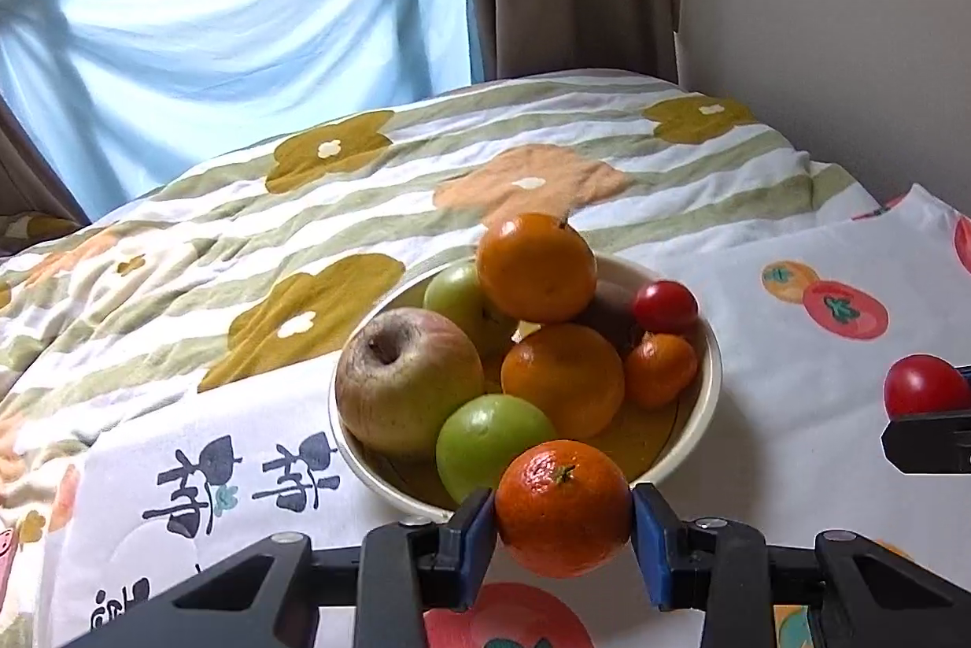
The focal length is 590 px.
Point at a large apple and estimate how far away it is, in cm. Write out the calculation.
Position in the image: (407, 381)
Edges: (358, 441), (452, 322)
Span in pixels = √((452 − 358)² + (441 − 322)²) = 152 px
True span ≈ 7.0 cm
Distance from the camera = focal length × true span ÷ span in pixels = 590 × 7.0 ÷ 152 = 27.2 cm
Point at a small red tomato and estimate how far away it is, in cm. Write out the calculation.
Position in the image: (664, 307)
Edges: (632, 305), (698, 308)
Span in pixels = √((698 − 632)² + (308 − 305)²) = 66 px
True span ≈ 3.5 cm
Distance from the camera = focal length × true span ÷ span in pixels = 590 × 3.5 ÷ 66 = 31.3 cm
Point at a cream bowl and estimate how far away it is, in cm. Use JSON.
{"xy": [704, 403], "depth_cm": 26.8}
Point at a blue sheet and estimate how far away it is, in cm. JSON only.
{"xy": [221, 49], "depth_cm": 113.9}
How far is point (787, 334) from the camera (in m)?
0.350
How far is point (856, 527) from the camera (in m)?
0.250
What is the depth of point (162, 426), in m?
0.323
